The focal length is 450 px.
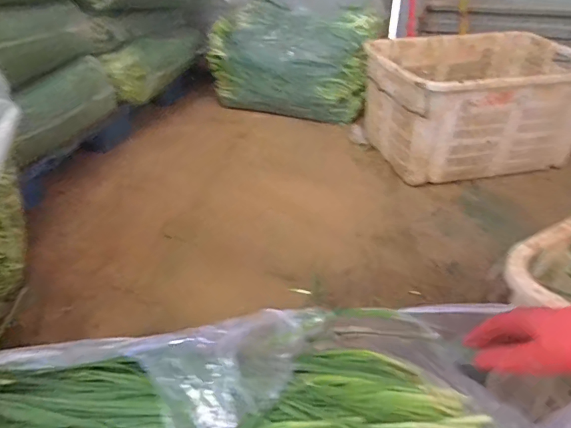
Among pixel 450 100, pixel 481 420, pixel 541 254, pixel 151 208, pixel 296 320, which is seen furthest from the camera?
pixel 151 208

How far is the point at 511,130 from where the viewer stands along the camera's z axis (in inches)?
51.95

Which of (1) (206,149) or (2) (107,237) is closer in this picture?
(2) (107,237)

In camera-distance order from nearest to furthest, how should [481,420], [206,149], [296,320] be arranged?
[481,420] → [296,320] → [206,149]

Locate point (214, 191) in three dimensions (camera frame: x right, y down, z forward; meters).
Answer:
(-0.217, -0.068, 1.383)

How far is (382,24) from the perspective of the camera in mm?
1633

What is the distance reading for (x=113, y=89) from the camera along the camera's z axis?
4.546 feet

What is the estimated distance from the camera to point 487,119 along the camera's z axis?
1.278 metres

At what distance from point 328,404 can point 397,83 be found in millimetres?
1073

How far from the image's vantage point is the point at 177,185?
1.437 m

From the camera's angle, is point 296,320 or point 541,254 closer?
point 296,320

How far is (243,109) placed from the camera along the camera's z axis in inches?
69.15

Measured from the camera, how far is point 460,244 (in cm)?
116.7

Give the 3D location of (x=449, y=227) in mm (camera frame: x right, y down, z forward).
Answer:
(441, 35, 1226)

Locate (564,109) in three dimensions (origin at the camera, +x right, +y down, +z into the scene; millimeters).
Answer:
(817, -307, 1314)

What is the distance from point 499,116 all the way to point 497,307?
3.054 ft

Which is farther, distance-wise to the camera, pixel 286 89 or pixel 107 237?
pixel 286 89

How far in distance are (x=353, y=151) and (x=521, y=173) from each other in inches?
21.00

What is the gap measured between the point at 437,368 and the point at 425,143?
2.899 ft

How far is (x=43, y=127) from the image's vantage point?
119.8cm

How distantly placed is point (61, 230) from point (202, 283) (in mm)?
438

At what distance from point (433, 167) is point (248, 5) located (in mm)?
882

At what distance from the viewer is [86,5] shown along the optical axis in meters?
1.326
